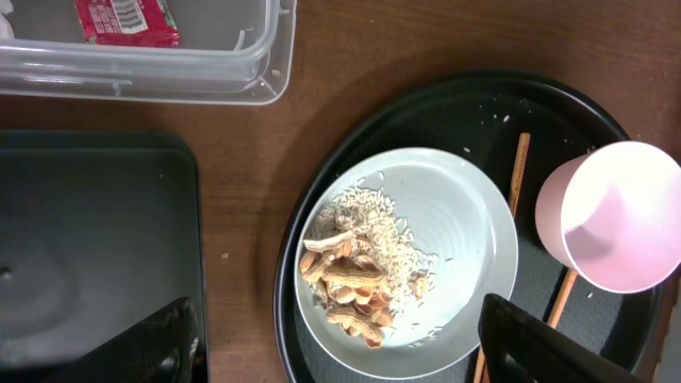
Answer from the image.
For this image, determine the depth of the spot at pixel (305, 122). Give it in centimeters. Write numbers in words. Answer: Twenty-seven centimetres.
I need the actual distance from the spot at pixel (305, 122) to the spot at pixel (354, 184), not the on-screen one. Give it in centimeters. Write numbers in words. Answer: Six centimetres.
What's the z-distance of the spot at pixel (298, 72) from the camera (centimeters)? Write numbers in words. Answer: Twenty-six centimetres.
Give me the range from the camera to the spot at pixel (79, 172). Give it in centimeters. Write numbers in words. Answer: Twenty-four centimetres.
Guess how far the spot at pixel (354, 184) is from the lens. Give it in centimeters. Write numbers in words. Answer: Twenty-seven centimetres.
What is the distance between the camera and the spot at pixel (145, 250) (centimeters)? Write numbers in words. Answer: Twenty-five centimetres.
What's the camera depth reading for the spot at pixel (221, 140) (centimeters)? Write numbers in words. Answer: Twenty-six centimetres.
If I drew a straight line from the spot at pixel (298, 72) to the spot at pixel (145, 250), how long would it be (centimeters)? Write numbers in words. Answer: Seventeen centimetres.
